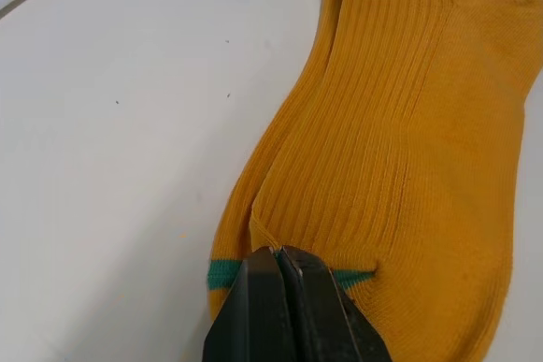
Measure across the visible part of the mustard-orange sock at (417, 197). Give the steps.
Physical span ≈ 8.4 cm
Opposite edges: (266, 175), (512, 212)
Span in pixels = √((512 − 266)² + (212 − 175)²) = 249 px
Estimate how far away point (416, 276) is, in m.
0.10
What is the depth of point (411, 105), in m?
0.13
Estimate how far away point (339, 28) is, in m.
0.15
